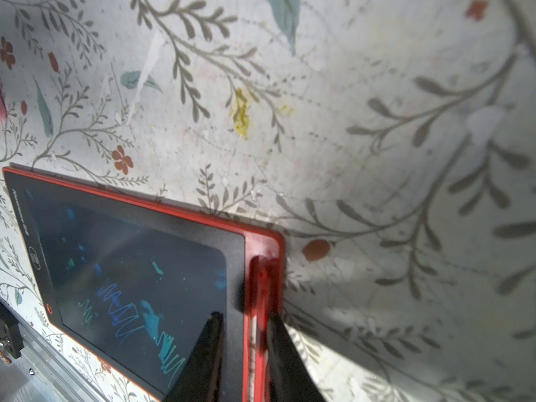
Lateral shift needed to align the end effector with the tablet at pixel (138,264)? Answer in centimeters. 6.1 centimetres left
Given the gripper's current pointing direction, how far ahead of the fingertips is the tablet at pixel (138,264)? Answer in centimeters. 3.4 centimetres
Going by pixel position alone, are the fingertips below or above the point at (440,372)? above
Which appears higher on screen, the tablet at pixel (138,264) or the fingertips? the tablet at pixel (138,264)
